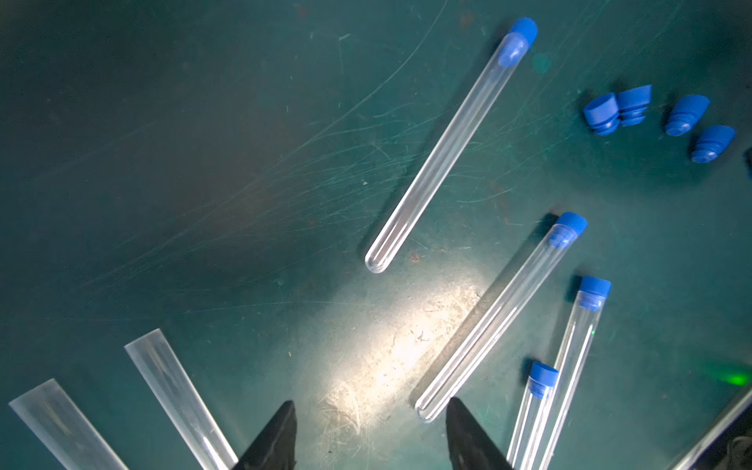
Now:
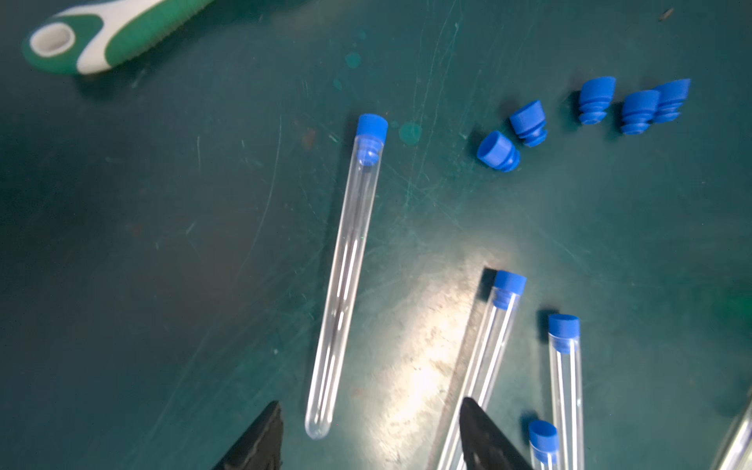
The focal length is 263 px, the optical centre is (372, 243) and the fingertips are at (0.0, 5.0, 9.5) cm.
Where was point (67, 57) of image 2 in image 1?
out of view
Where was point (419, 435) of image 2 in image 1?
[445, 324]
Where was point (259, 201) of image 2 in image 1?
[407, 47]
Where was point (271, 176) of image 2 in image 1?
[424, 32]
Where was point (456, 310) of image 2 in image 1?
[516, 232]
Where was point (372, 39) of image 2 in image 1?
out of view
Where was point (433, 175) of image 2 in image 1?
[543, 108]
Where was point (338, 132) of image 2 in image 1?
[490, 28]
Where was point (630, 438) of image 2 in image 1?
[603, 421]
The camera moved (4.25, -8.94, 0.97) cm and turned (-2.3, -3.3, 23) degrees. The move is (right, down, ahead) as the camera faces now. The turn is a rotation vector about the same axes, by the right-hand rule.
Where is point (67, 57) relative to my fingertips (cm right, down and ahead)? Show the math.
In image 1: out of view, so can't triangulate
Depth ≈ 10.8 cm
Right of the camera ≈ -12.6 cm
Down from the camera ≈ -7.2 cm
Offset = (right, down, depth) - fingertips = (-12.6, -7.2, 10.8) - (0.0, 5.0, 9.5) = (-12.6, -12.2, 1.3) cm
If I closed now, would that point be between the fingertips? no
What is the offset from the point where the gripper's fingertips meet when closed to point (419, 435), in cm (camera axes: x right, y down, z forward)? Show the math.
In image 1: (445, 324)
Lens distortion: small
Corrected for the turn = (445, 324) rotated by (2.3, 3.3, -23) degrees = (485, 276)
Parallax in y = 276 - 435 = -159 px
Pixels from centre = 276 - 243 = 33 px
Depth = (focal length · move down - pixels from centre · move ahead) / parallax = (263 · (-8.94) - 33 · 0.97) / (-159) = (-2351.22 - 32.01) / (-159) = -2383.23 / (-159) = 15.0 cm
Right of the camera ≈ 2.7 cm
Down from the camera ≈ 10.2 cm
Offset = (right, down, depth) - fingertips = (2.7, 10.2, 15.0) - (0.0, 5.0, 9.5) = (2.7, 5.2, 5.5) cm
If I closed now, would that point be between the fingertips? no
